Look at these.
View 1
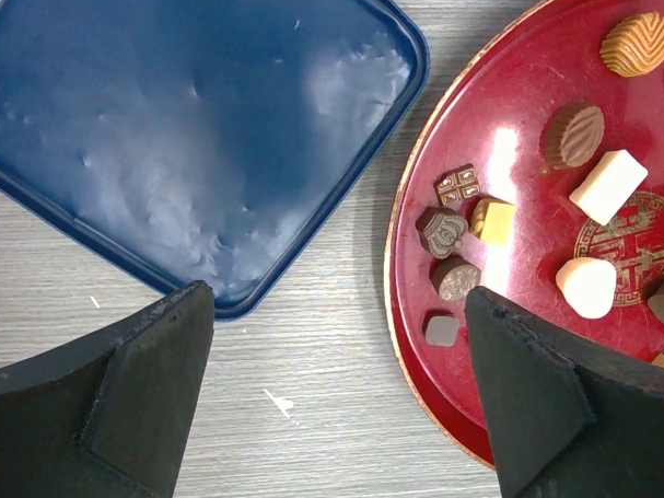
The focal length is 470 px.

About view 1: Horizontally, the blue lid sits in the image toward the left.
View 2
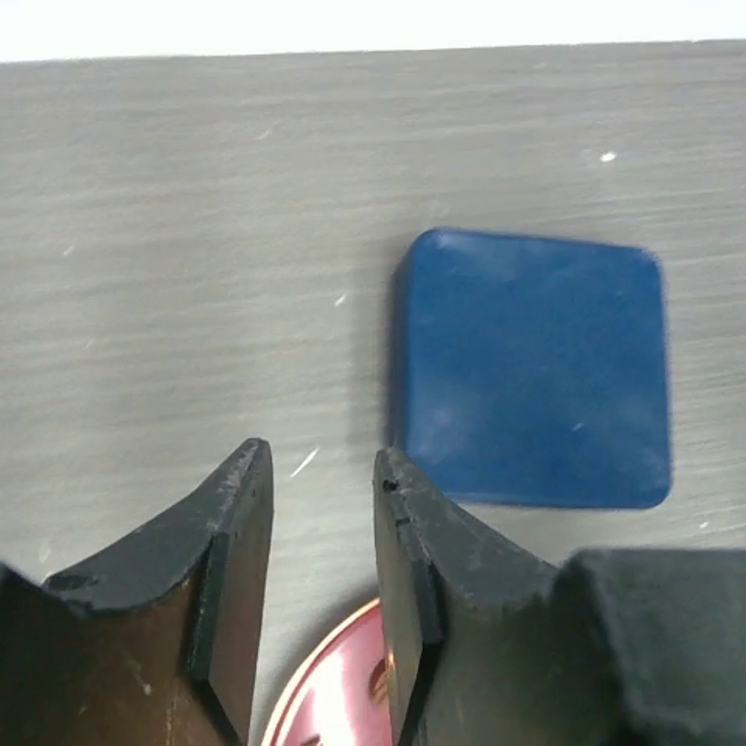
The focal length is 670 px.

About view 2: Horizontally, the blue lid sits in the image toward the right.
